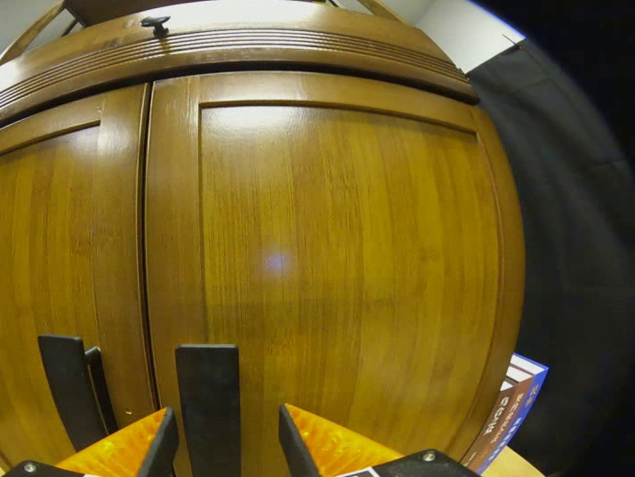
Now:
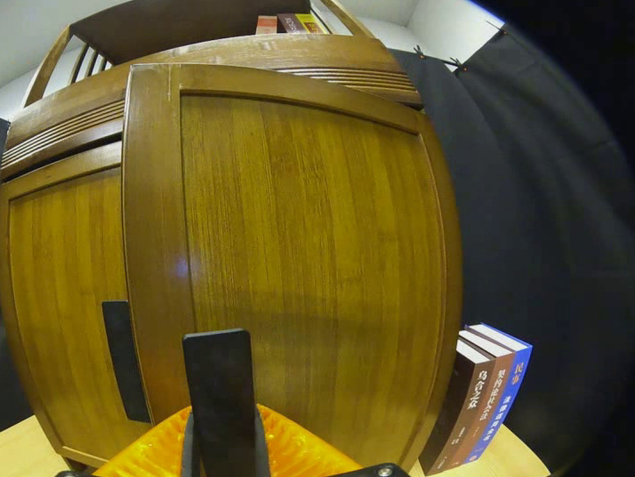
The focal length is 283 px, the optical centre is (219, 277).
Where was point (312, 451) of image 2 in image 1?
on the gripper
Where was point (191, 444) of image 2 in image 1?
on the gripper
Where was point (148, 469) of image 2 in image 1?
on the gripper
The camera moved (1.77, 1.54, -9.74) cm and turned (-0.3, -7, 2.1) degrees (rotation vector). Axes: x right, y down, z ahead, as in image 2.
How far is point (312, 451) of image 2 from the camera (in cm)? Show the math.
Same point in image 1: it moves with the camera, so can't triangulate
Depth by eye ≈ 8.8 cm
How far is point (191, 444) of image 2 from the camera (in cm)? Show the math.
Same point in image 1: it moves with the camera, so can't triangulate
Depth by eye ≈ 10.1 cm
